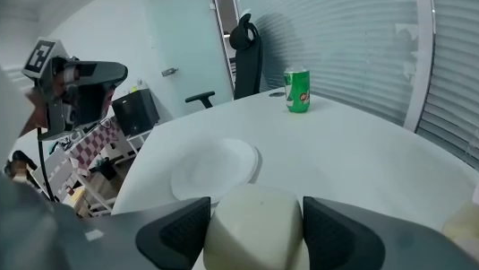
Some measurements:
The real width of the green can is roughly 61 mm.
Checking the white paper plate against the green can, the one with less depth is the white paper plate.
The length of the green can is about 112 mm.
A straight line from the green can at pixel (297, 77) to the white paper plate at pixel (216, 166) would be 266 mm long.
